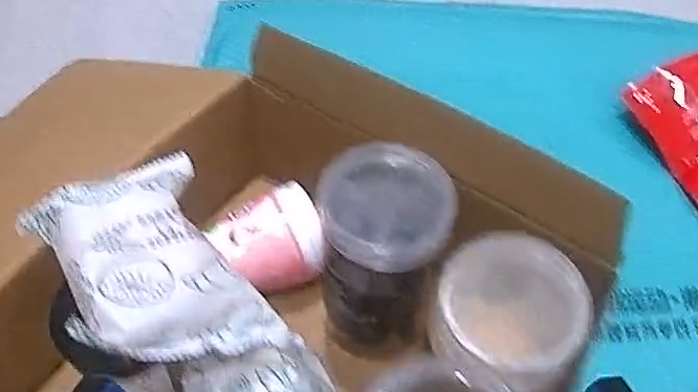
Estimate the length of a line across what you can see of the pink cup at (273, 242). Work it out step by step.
Real span ≈ 5.3 cm
Endpoints: (247, 198), (300, 285)
Span in the image = sqrt((300 - 247)^2 + (285 - 198)^2) = 102 px
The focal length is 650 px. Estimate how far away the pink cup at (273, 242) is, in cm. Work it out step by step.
Distance = focal length * real span / span in the image = 650 * 5.3 / 102 = 33.8 cm
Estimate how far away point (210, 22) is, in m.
0.55
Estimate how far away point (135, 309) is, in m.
0.22
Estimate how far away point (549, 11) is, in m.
0.53
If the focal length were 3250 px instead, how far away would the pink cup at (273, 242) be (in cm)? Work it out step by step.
Distance = focal length * real span / span in the image = 3250 * 5.3 / 102 = 168.9 cm
